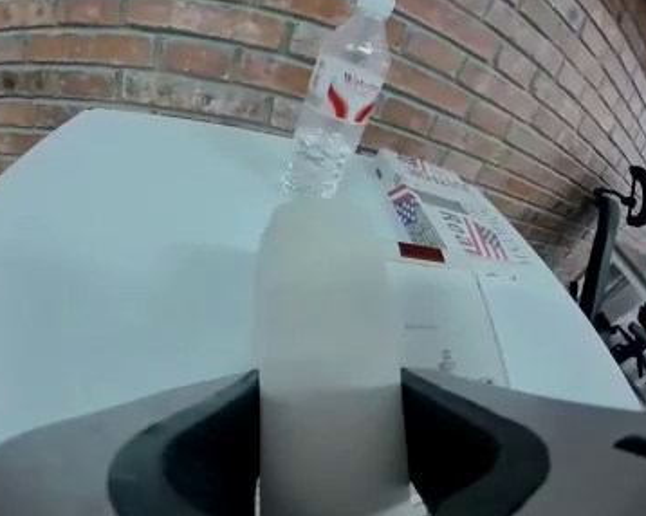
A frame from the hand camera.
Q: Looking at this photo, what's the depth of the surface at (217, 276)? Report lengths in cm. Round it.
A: Somewhere near 22 centimetres.
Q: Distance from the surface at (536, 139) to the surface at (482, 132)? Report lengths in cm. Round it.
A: ~18 centimetres
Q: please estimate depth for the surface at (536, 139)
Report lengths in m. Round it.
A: Around 0.52 metres.
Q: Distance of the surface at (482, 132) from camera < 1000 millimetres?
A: yes
